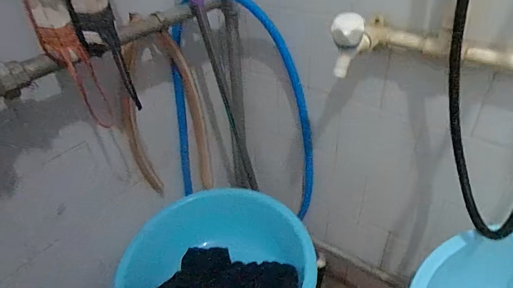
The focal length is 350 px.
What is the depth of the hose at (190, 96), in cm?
72.1
